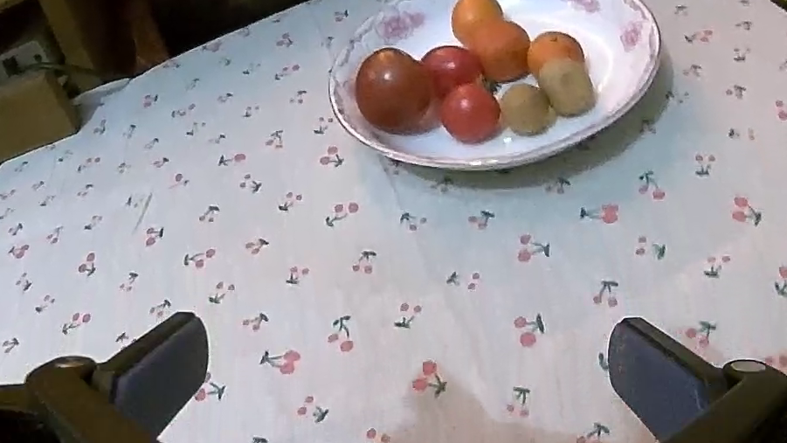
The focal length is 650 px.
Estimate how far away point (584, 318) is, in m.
0.251
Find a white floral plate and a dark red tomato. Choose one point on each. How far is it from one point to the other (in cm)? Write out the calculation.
White floral plate: pixel (617, 31), depth ≈ 35.0 cm
Dark red tomato: pixel (394, 95), depth ≈ 32.6 cm
Offset across the image ≈ 13.3 cm
Depth offset = 35.0 - 32.6 = 2.4 cm
Distance = √(offset across the image² + depth offset²) = √(13.3² + 2.4²) = 13.5 cm
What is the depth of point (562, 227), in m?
0.287
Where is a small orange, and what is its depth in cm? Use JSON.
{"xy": [549, 44], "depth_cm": 33.6}
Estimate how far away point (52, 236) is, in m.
0.368
